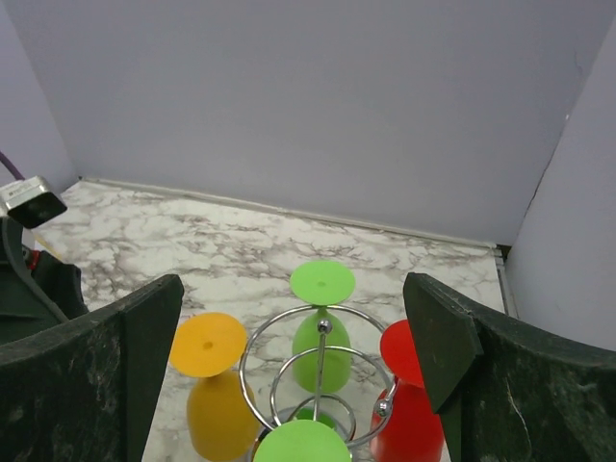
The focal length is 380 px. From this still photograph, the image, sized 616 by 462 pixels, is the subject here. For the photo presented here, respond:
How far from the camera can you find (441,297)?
0.111m

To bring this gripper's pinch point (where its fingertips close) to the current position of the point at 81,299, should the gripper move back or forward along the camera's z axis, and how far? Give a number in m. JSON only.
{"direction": "forward", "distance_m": 0.246}

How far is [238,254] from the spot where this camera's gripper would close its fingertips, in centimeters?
69.5

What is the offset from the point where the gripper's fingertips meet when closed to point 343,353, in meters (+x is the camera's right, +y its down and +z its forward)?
(0.049, 0.134, 0.327)

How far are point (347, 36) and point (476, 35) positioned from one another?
228 millimetres

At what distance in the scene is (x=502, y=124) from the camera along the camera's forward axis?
2.410ft

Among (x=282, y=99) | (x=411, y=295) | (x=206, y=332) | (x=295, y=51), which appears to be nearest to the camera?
(x=411, y=295)

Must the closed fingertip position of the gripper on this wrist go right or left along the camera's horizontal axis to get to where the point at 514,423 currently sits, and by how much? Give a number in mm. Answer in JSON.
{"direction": "right", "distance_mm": 47}

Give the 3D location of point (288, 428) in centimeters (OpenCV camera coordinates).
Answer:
(-1.7, 15.7, 30.3)

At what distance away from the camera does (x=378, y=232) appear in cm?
90.5

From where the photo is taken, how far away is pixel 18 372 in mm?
64

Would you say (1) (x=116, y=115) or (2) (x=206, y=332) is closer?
(2) (x=206, y=332)

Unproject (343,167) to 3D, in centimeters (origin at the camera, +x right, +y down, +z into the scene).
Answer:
(7.7, -15.0, 87.6)

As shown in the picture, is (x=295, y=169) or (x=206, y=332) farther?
(x=295, y=169)

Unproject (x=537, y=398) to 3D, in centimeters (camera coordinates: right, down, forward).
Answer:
(4.0, 2.9, 6.6)

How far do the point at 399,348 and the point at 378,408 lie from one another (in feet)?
0.194

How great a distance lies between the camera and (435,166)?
2.693 ft

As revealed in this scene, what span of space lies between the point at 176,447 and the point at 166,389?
0.304ft

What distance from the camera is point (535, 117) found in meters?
0.713

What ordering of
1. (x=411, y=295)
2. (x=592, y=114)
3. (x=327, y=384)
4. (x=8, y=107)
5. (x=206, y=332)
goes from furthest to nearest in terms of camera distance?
(x=8, y=107)
(x=592, y=114)
(x=327, y=384)
(x=206, y=332)
(x=411, y=295)

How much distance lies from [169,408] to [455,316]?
22.40 inches

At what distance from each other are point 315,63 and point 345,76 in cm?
6.5

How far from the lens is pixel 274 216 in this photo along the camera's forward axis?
94.4 centimetres

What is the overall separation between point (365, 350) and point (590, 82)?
60.2cm

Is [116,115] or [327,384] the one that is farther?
[116,115]

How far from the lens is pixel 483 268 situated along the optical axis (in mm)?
815

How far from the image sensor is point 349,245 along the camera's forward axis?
86.2 cm
